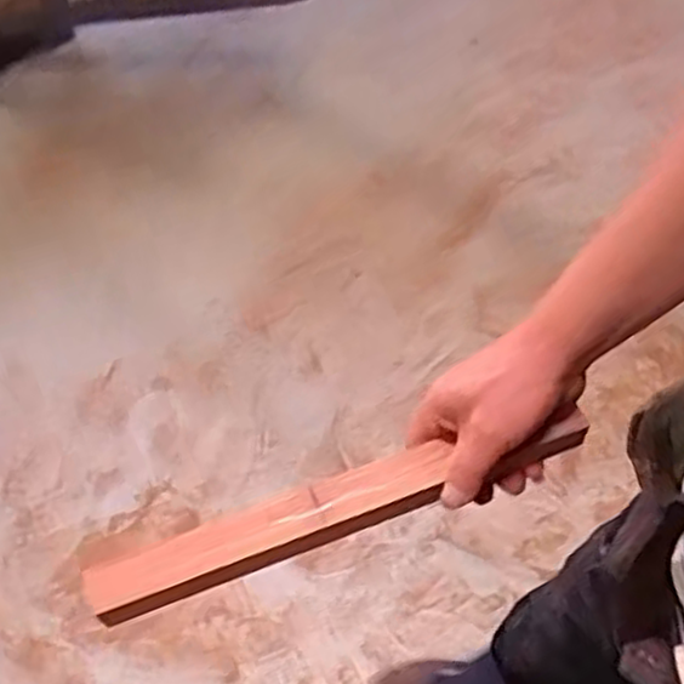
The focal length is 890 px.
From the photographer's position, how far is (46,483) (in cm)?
150.4

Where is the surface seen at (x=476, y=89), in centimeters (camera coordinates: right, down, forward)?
(30.4, -57.1, 204.7)

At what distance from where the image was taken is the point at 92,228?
6.385ft

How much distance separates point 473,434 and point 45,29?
6.404 feet

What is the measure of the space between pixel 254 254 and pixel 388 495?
1472mm

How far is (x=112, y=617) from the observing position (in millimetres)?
530

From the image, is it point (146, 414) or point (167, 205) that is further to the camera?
point (167, 205)

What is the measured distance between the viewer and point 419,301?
1.68 meters

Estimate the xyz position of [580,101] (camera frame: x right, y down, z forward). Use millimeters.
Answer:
(529, -532, 1995)

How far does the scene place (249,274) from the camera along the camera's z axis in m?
1.97

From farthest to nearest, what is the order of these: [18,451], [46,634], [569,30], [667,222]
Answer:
[569,30], [18,451], [46,634], [667,222]

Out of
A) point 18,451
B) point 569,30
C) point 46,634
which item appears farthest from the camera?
point 569,30

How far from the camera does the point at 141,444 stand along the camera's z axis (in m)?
1.53

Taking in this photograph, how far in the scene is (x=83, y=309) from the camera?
192.2cm

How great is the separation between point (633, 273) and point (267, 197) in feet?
5.12

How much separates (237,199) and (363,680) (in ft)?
3.65

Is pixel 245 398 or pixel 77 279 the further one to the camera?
pixel 77 279

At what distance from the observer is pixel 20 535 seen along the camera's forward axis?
4.723ft

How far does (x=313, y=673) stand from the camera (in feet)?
4.21

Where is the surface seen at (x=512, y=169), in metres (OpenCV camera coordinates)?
(0.364, -0.367, 1.913)

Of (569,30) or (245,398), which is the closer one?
(245,398)

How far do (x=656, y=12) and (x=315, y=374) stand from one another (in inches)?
46.95

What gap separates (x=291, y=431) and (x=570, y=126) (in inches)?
37.24
